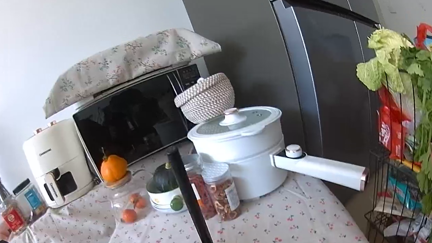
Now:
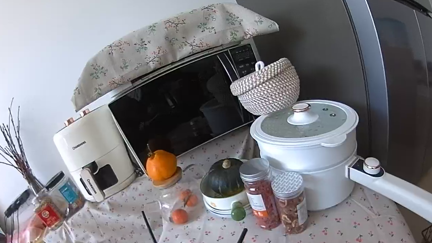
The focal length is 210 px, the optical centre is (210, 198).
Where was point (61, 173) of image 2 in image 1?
[27, 180]
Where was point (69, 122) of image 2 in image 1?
[37, 131]
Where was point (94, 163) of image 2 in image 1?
[57, 170]
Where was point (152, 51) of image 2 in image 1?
[113, 70]
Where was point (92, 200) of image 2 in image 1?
[54, 206]
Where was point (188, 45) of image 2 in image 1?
[142, 65]
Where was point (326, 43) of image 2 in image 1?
[263, 59]
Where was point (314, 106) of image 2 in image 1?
[246, 111]
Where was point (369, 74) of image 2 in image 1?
[299, 80]
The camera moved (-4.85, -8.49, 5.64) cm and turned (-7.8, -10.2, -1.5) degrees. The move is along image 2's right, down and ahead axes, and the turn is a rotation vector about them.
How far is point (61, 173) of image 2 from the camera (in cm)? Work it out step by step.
Match in image 1: (27, 180)
Lens distortion: too large to triangulate
Depth by eye ~ 63.5 cm
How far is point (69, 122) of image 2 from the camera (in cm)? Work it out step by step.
Match in image 1: (37, 131)
Lens distortion: too large to triangulate
Depth by eye ~ 56.5 cm
